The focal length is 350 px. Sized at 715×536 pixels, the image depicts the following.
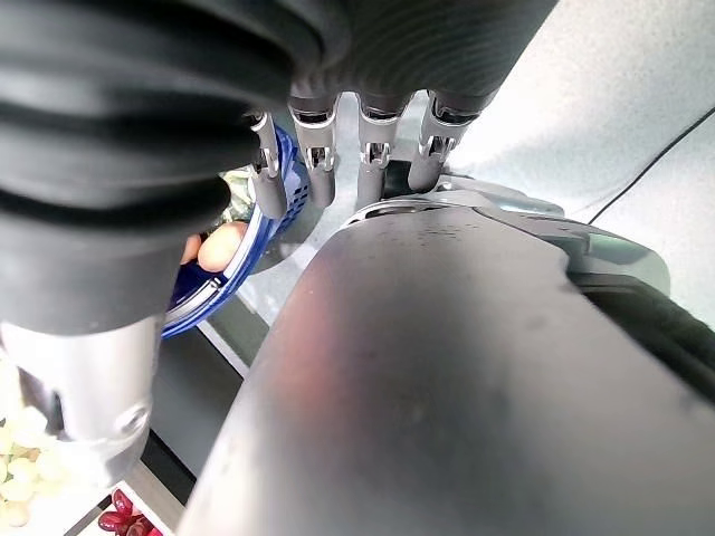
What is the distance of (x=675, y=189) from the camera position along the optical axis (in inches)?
22.96

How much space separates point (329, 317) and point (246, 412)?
0.095 feet

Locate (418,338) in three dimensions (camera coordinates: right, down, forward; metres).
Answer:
(0.017, 0.011, 0.076)

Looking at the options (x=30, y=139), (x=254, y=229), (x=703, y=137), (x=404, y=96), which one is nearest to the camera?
(x=30, y=139)

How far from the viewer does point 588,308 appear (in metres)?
0.082

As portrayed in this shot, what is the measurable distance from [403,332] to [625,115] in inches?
28.70

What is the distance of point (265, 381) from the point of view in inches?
3.03

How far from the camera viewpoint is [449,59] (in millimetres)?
71

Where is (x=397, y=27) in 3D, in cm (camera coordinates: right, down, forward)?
(1.0, -4.5, 6.1)

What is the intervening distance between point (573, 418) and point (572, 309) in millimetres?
32

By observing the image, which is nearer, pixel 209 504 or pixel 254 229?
pixel 209 504

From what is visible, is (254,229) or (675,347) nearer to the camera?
(675,347)

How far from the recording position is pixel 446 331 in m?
0.078

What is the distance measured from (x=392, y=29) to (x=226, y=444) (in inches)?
3.18

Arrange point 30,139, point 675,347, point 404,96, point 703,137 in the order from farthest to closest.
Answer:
point 703,137 → point 404,96 → point 675,347 → point 30,139

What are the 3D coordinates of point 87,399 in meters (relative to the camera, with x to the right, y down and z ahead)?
(-0.039, 0.017, 0.055)

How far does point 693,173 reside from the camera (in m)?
0.571

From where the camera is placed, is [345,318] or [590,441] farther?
[345,318]

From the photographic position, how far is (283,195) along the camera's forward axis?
156 mm

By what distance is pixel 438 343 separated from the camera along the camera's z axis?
0.246 ft

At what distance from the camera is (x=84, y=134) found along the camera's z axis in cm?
4.0

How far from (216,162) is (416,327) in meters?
0.052

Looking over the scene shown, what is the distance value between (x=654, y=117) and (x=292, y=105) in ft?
2.378
